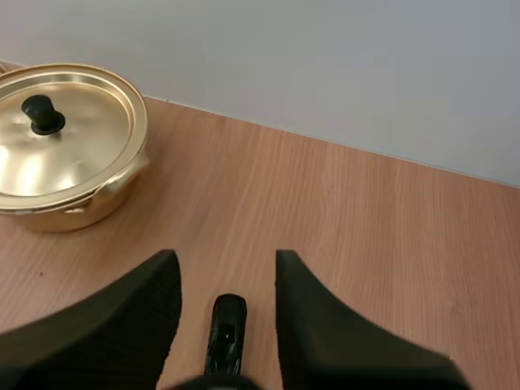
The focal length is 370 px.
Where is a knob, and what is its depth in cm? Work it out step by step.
Location: (48, 121)
Opposite edges: (31, 123), (53, 106)
Apparent size = √((53 − 31)² + (123 − 106)²) = 28 px
Physical size ≈ 2.3 cm
Depth = focal length × physical size / apparent size = 370 × 2.3 / 28 = 30.4 cm
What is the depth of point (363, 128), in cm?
41.6
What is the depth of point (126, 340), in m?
0.08
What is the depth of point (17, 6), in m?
0.40
